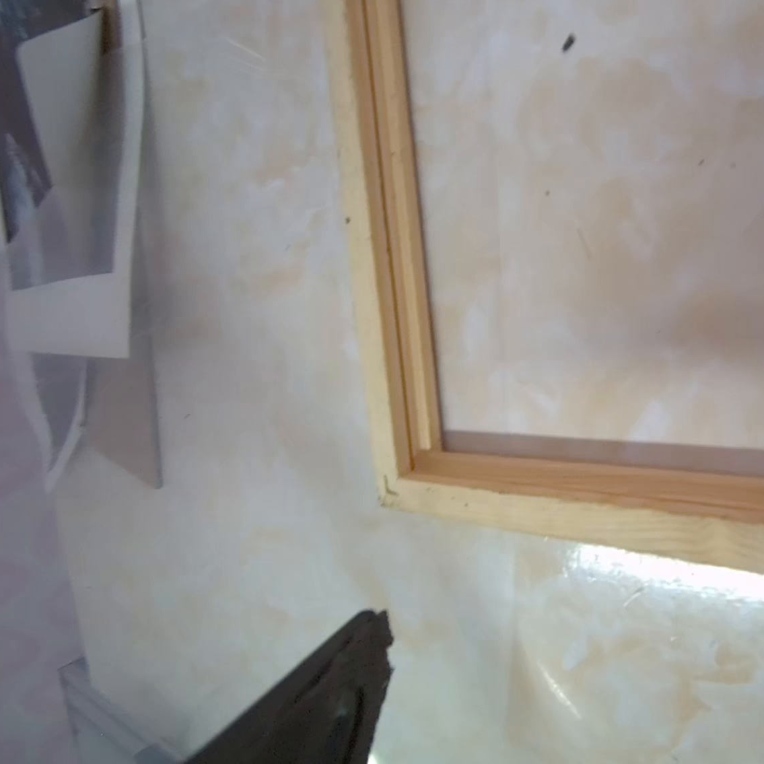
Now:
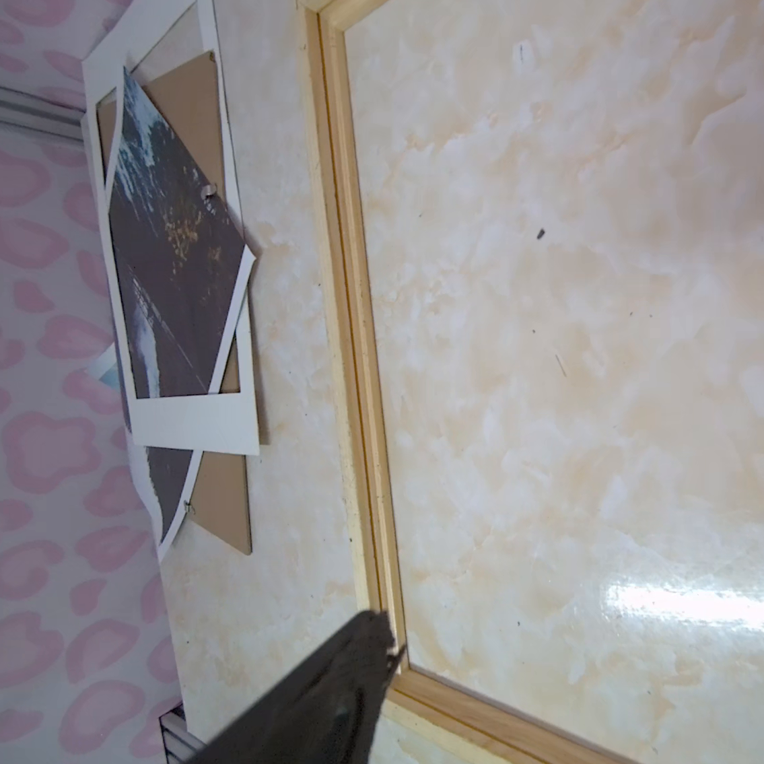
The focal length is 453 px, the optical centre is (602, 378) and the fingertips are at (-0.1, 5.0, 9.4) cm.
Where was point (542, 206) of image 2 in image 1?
[573, 0]
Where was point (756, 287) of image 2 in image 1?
out of view
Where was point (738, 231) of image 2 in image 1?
out of view
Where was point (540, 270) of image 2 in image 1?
[563, 99]
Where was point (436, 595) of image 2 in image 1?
[390, 549]
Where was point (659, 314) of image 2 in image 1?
[746, 162]
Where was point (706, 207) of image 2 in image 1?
out of view
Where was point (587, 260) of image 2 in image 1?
[639, 82]
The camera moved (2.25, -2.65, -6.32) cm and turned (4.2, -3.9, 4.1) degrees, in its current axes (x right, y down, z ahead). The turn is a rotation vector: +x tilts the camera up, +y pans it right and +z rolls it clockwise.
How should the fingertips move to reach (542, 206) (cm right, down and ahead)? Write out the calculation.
Same point in image 1: (573, 0)
Lens distortion: small
With the camera's turn undone = (573, 0) rotated by (-4.2, 3.9, -4.1) degrees = (580, 56)
Parallax in y = 56 - 206 = -150 px
Pixels from centre = 56 - 378 = -322 px
Depth = (focal length * move down - pixels from centre * move ahead) / parallax = (453 * (-2.65) - (-322) * (-6.32)) / (-150) = (-1200.45 - 2035.04) / (-150) = -3235.49 / (-150) = 21.6 cm
Right of the camera ≈ -2.9 cm
Down from the camera ≈ -7.7 cm
Offset = (right, down, depth) - fingertips = (-2.9, -7.7, 21.6) - (-0.1, 5.0, 9.4) = (-2.8, -12.7, 12.2) cm
Between the fingers? no
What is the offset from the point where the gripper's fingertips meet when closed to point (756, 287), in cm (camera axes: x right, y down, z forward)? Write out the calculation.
Same point in image 1: out of view, so can't triangulate
Depth by eye ≈ 17.6 cm
Right of the camera ≈ 6.0 cm
Down from the camera ≈ -3.3 cm
Offset = (right, down, depth) - fingertips = (6.0, -3.3, 17.6) - (-0.1, 5.0, 9.4) = (6.1, -8.3, 8.2) cm
Between the fingers? no
